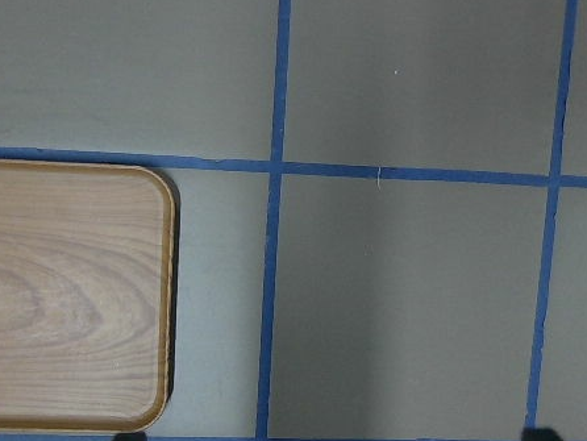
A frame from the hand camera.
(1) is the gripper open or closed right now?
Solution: can't tell, fingers aren't clearly visible
(2) Measure the surface at (533, 325) to the surface at (391, 296), straight line. (Unit: mm) Digits only.
Solution: 132
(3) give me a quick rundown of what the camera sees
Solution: Looking down at a grey surface divided into a grid by strips of blue tape. A wood-grain tray with rounded corners sits at the left, cut off by the frame edge. The rest of the surface is basically clear apart from a few small specks and marks.
(4) Could you tell me how far apart the surface at (492, 317) and the tray at (3, 288) really are in mm? Digits only.
Solution: 418
(5) Say how far the surface at (411, 80) is from the surface at (523, 109). (Unit: mm) Digits only.
Solution: 101
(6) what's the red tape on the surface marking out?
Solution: tape's blue, not red; it marks a grid
(7) Distance of the tray at (3, 288) from the lens in mm? Digits only.
Solution: 497
